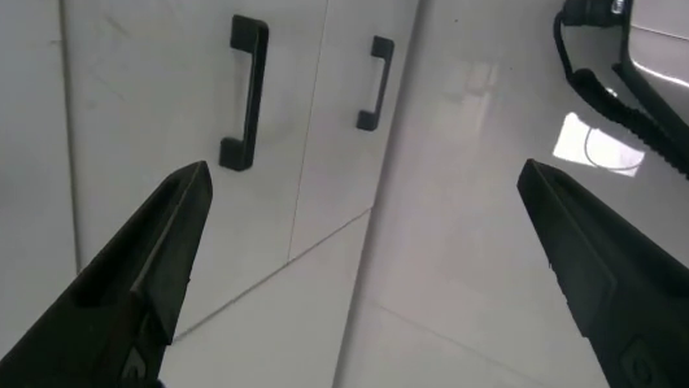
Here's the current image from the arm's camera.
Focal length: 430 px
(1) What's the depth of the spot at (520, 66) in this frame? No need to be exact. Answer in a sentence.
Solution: Measured from the camera, the spot at (520, 66) is 60 cm away.
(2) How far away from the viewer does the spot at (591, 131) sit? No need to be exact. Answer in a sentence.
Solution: The distance between the lens and the spot at (591, 131) is 57 cm.
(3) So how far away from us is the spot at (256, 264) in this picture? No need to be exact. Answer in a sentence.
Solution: Along the camera's viewing axis, the spot at (256, 264) is 37 cm out.
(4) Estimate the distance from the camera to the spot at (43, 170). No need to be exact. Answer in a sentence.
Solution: The spot at (43, 170) appears at a camera distance of 19 cm.
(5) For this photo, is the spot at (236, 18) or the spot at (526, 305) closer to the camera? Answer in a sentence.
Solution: Between the spot at (236, 18) and the spot at (526, 305), the one closer to the camera is the spot at (236, 18).
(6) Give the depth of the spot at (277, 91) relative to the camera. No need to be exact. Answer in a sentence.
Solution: The range from the camera to the spot at (277, 91) is 32 cm.
